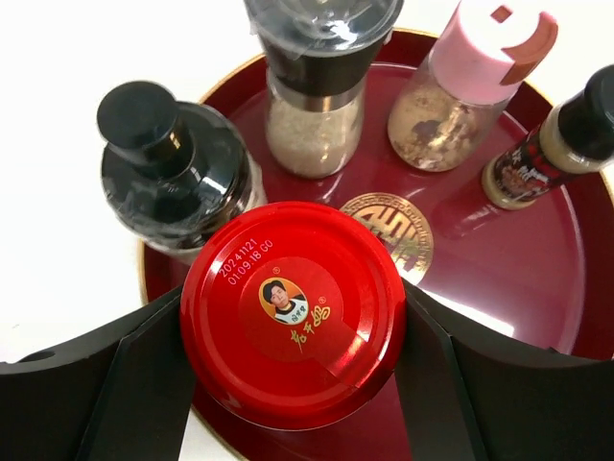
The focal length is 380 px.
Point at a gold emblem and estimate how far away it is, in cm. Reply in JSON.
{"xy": [389, 231], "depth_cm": 25.4}
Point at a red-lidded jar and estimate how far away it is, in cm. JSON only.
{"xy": [293, 318], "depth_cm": 10.7}
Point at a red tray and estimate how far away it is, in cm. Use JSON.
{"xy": [547, 289], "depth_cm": 24.8}
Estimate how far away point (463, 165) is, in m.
0.267
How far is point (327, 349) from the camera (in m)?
0.104
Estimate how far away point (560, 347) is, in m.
0.239
